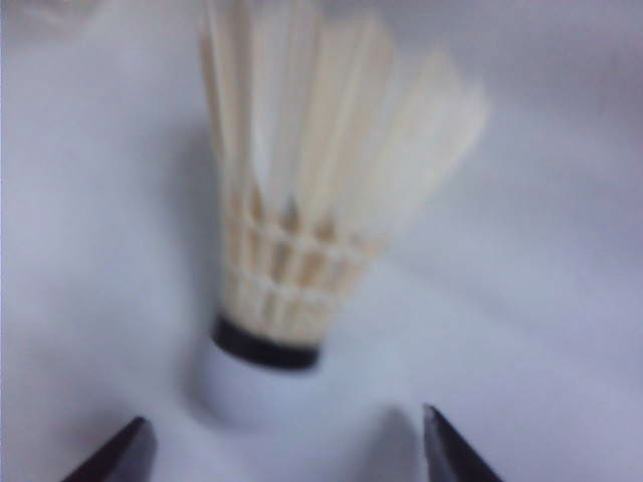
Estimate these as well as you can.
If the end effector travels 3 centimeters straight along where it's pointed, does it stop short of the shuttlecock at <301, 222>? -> nope
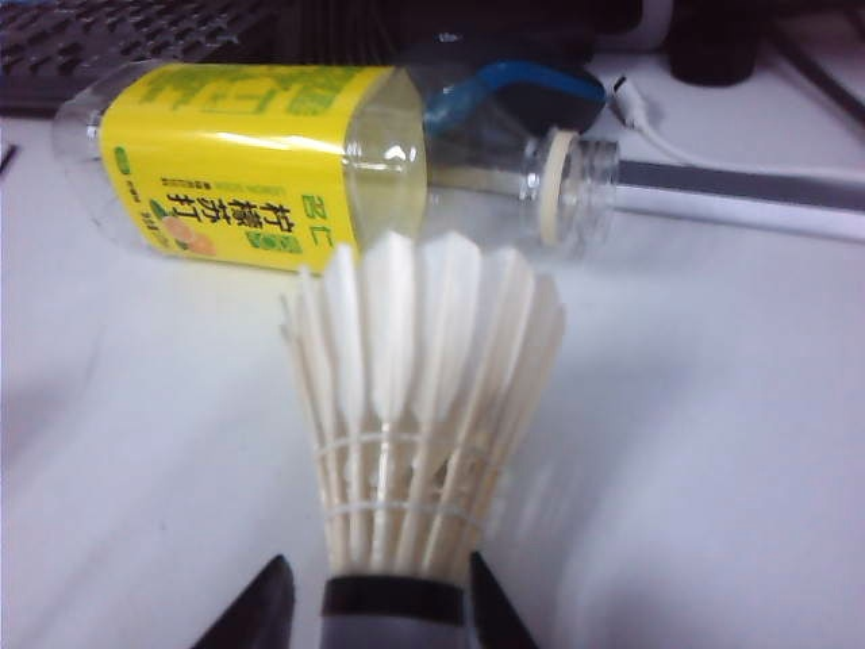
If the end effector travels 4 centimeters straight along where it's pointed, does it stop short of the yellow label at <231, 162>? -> yep
